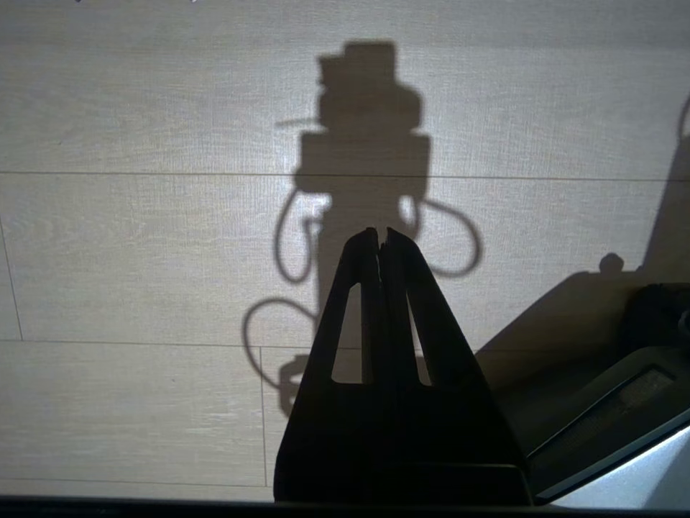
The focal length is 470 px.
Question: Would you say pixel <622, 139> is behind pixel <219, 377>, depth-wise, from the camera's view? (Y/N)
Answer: N

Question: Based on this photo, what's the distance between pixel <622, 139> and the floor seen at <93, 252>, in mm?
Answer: 578 millimetres

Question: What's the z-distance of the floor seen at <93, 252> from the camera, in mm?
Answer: 518 millimetres

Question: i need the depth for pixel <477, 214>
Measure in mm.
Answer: 503 millimetres

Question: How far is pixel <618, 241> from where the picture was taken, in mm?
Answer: 508 millimetres

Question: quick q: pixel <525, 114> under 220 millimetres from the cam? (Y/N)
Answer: N

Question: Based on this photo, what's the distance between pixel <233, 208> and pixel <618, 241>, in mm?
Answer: 417 millimetres

